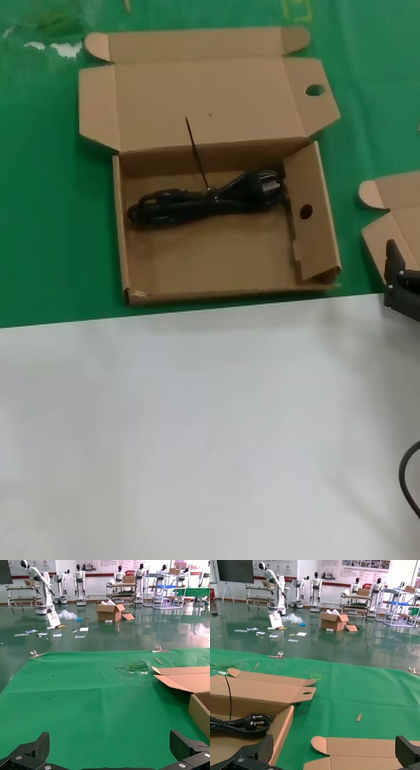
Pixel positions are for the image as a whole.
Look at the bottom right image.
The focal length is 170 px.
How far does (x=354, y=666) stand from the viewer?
72.4 centimetres

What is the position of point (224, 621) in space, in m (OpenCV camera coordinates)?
(-2.214, -1.074, 4.327)

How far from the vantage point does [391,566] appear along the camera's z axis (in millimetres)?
5201

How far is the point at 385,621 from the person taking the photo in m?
5.25

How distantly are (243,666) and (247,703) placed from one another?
0.29 metres

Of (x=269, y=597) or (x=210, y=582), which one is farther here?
(x=210, y=582)

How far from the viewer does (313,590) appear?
5.88 m

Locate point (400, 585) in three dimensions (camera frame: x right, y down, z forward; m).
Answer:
(2.602, -2.421, 5.027)

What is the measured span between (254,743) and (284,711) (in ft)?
0.28

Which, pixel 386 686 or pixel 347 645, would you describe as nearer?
pixel 386 686

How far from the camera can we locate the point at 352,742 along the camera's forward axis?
0.36m

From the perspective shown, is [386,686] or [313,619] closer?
[386,686]

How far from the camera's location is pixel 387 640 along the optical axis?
3.90 m

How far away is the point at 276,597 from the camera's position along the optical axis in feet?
17.34

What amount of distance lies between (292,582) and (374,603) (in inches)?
114.11

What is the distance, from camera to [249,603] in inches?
253.69

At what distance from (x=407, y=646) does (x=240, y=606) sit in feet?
17.82
